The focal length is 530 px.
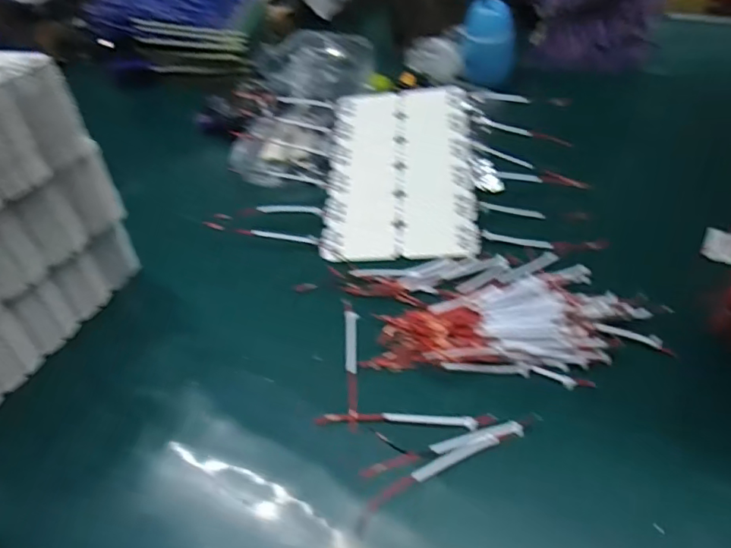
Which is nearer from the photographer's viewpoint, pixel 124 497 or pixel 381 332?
pixel 124 497

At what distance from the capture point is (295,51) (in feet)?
2.743

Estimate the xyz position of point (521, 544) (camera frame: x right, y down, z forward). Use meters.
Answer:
(0.110, 0.189, 0.372)

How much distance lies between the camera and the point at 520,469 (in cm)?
41.3

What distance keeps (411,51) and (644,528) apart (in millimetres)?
750

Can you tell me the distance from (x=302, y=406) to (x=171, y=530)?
5.47 inches

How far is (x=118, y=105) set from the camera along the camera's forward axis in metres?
1.024

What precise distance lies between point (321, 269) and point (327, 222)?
82 mm

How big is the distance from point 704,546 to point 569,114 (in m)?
0.529

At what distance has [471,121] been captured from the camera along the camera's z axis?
2.364 feet

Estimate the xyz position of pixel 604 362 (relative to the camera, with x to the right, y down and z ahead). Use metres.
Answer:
(0.215, 0.079, 0.475)

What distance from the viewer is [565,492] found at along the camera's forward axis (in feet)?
1.315

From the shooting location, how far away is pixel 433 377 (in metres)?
0.489

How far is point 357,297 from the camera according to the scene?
1.863ft

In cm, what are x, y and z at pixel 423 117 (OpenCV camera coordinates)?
(8.1, -21.6, 73.5)

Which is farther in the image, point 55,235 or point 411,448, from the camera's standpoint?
point 55,235

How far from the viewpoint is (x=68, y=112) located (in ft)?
1.567

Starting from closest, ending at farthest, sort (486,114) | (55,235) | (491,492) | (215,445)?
(491,492)
(215,445)
(55,235)
(486,114)

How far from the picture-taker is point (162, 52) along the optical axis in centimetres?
95.6

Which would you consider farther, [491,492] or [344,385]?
[344,385]

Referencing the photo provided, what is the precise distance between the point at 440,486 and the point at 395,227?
31.9 centimetres

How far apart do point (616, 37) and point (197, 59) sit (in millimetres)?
713

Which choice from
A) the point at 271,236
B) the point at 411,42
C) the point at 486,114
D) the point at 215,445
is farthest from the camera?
the point at 411,42
